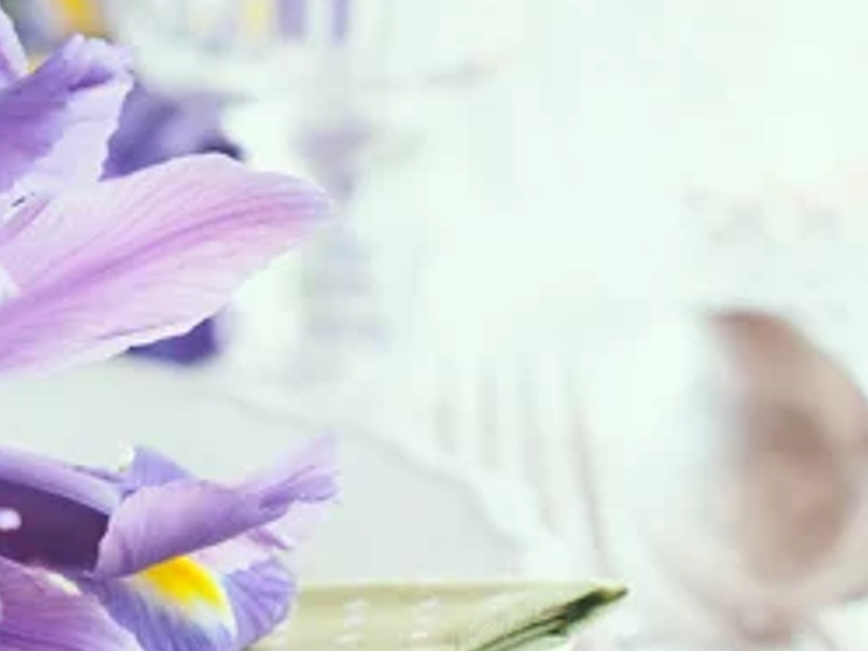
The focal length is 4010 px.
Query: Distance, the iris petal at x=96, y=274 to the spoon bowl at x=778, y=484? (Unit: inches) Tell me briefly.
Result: I get 8.0 inches.
